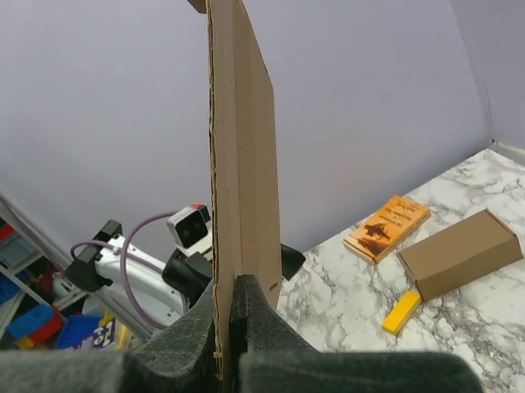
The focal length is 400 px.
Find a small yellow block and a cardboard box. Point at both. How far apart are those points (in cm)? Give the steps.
Small yellow block: at (398, 316), depth ≈ 70.5 cm
Cardboard box: at (478, 244), depth ≈ 67.8 cm
Difference across the image ≈ 18.4 cm
Depth difference = 70.5 − 67.8 = 2.7 cm
Distance = √(difference across the image² + depth difference²) = √(18.4² + 2.7²) = 18.6 cm
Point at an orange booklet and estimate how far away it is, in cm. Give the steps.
Position in the image: (385, 229)
Edges: (357, 253), (415, 203)
Span in the image = √((415 − 357)² + (253 − 203)²) = 77 px
True span ≈ 17.6 cm
Distance from the camera = focal length × true span ÷ span in the image = 400 × 17.6 ÷ 77 = 91.4 cm
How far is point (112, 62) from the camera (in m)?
0.768
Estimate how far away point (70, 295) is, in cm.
256.6
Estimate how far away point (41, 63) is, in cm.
75.2
